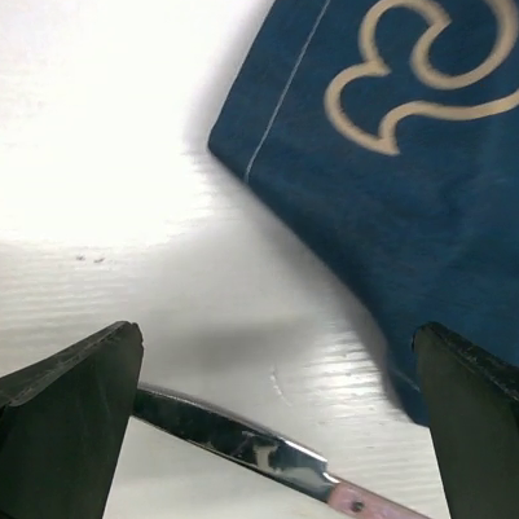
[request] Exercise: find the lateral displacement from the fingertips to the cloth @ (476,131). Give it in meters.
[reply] 0.084 m right.
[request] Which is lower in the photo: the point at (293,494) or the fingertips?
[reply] The point at (293,494).
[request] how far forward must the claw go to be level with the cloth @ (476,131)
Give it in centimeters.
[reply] 10.5 cm.
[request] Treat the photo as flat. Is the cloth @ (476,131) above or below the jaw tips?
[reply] Above.
